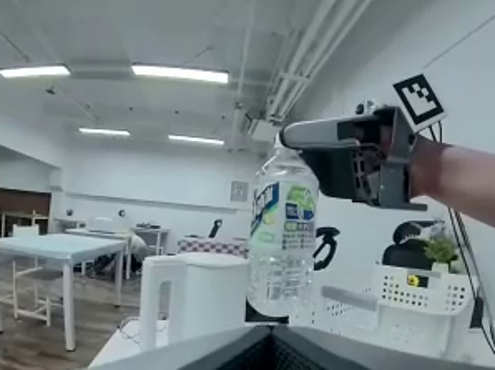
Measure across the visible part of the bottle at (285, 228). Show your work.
Real span: about 6.5 cm
Endpoints: (250, 226), (315, 230)
Span in the image = sqrt((315 - 250)^2 + (230 - 226)^2) = 65 px
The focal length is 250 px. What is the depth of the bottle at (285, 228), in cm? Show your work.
Distance from the camera = focal length * real span / span in the image = 250 * 6.5 / 65 = 25.0 cm
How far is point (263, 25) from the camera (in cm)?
288.9
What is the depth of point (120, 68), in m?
3.671
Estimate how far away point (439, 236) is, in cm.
68.4
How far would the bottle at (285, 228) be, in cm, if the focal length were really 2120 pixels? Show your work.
Distance from the camera = focal length * real span / span in the image = 2120 * 6.5 / 65 = 212.0 cm
